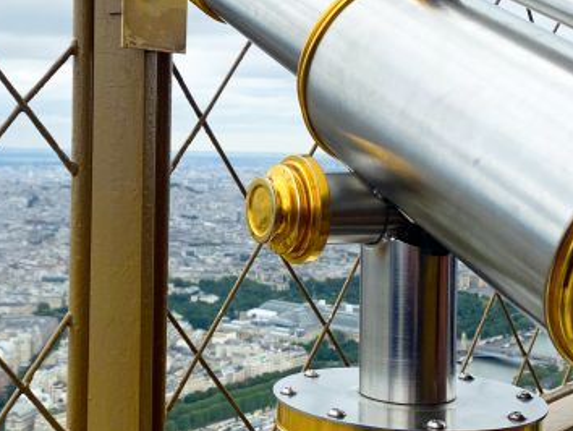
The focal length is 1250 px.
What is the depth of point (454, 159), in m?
0.845
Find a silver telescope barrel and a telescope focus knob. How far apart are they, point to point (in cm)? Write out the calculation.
Silver telescope barrel: at (523, 161), depth ≈ 79.6 cm
Telescope focus knob: at (316, 209), depth ≈ 95.3 cm
Offset in the image plane ≈ 11.6 cm
Depth offset = 95.3 - 79.6 = 15.7 cm
Total distance = sqrt(offset in the image plane^2 + depth offset^2) = sqrt(11.6^2 + 15.7^2) = 19.5 cm
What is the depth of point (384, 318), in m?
1.017
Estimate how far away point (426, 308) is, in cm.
99.8
